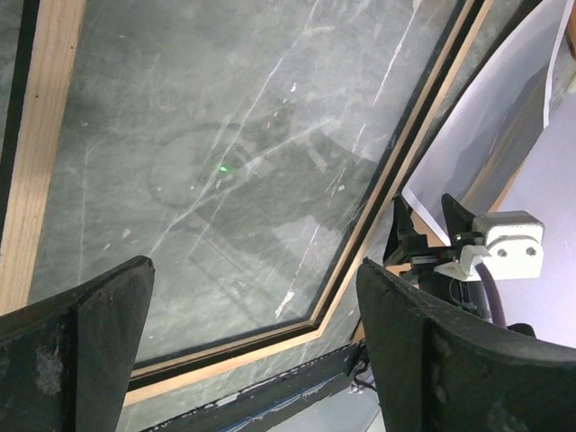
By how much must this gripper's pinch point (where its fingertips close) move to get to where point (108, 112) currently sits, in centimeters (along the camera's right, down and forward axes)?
(-7.5, -6.9, 3.8)

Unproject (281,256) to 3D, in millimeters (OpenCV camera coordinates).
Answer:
(-7, 37, 356)

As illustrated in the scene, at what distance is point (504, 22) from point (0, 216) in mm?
494

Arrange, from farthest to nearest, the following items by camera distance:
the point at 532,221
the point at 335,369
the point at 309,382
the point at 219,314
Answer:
the point at 335,369
the point at 309,382
the point at 219,314
the point at 532,221

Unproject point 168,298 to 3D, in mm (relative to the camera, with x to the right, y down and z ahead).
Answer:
(-88, 61, 281)

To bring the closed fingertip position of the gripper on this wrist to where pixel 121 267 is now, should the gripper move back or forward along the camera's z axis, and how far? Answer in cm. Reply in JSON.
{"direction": "back", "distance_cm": 2.5}

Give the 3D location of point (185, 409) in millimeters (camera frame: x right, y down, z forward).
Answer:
(-101, 191, 376)

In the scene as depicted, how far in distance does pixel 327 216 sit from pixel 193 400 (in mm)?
225

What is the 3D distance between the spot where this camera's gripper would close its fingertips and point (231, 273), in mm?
174

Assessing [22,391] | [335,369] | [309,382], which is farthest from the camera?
[335,369]

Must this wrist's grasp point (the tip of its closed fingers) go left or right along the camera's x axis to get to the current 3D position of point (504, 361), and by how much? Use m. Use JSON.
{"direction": "right", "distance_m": 0.045}

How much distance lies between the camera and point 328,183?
0.351m

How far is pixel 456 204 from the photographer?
42.2 cm

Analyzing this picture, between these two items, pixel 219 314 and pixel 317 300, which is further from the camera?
pixel 317 300

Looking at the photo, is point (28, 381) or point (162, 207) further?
point (162, 207)

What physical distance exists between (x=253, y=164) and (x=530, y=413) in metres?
0.234

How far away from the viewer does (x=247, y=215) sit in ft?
0.968

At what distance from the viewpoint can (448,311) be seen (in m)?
0.095

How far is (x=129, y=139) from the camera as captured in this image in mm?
201

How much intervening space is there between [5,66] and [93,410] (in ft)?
0.453

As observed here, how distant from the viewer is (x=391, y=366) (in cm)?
10.7

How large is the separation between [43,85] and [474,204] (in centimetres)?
68.6

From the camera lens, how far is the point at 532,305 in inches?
32.32

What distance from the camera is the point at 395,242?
433 mm

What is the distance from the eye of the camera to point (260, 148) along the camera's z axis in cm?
27.0

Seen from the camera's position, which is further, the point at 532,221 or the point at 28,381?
the point at 532,221

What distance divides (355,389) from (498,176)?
0.473m
